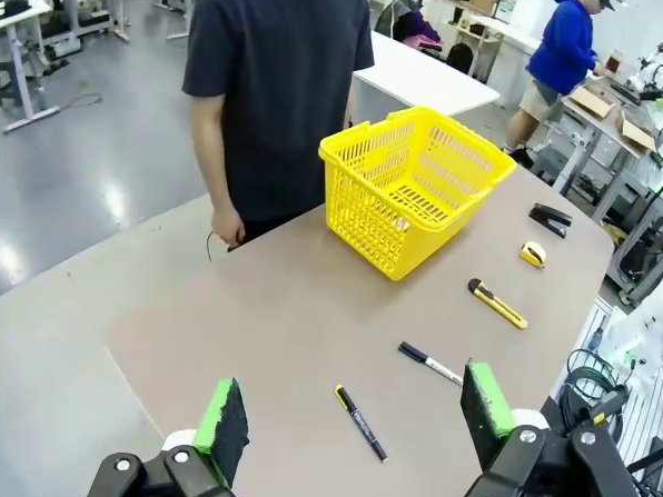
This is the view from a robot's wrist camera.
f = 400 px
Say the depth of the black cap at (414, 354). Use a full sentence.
From the viewpoint of this photo, the black cap at (414, 354) is 25.1 in away.
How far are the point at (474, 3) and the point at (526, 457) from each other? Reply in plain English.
Straight-line distance, the point at (474, 3) to the point at (526, 457): 183.3 in.
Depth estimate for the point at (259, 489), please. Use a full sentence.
The camera is separated from the point at (259, 489) by 18.1 in.
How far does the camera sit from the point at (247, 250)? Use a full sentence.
The point at (247, 250) appears at a camera distance of 28.8 in.
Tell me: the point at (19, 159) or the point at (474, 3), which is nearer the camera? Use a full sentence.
Of the point at (19, 159) and the point at (474, 3), the camera is closer to the point at (19, 159).
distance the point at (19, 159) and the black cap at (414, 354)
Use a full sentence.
The vector from the point at (19, 159) to the black cap at (414, 354) has a length of 109.0 in.
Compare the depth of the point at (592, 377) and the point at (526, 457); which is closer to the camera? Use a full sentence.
From the camera's viewpoint, the closer of the point at (592, 377) and the point at (526, 457) is the point at (526, 457).
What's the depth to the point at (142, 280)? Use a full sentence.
Looking through the camera, the point at (142, 280) is about 66.2 in away.
